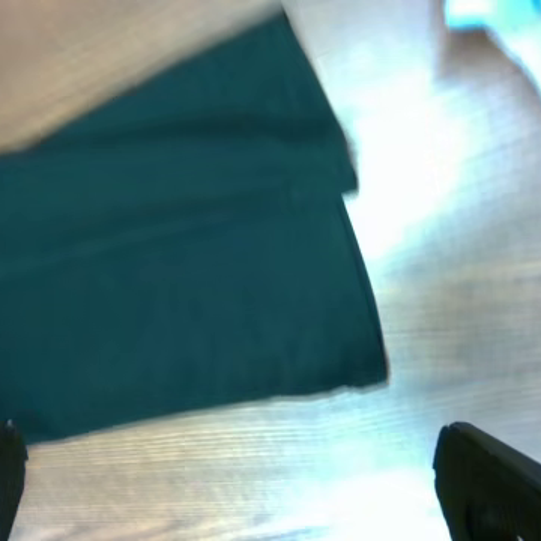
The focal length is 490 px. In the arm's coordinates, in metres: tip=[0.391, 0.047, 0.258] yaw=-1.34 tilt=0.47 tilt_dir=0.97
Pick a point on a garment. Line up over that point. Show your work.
Garment: at (107, 280)
Where the gripper would land: (352, 288)
Gap right in the image ≈ -0.202 m
Gap up in the image ≈ -0.004 m
Image right, in the arm's axes = (cos(yaw), sin(yaw)) = (cos(-1.34), sin(-1.34)) = (0.229, -0.973)
Image up, in the arm's axes = (-sin(yaw), cos(yaw)) = (0.973, 0.229)
Move = gap right · image right + gap up · image up = -0.202 · (0.229, -0.973) + (-0.004) · (0.973, 0.229) = (-0.050, 0.196) m
Goal = tip + move = (0.391, 0.047) + (-0.050, 0.196) = (0.341, 0.243) m
Distance to move = √((-0.050)² + 0.196²) = 0.202 m
Lined up before moving (within 0.02 m)? 0.202 ≥ 0.02, so no
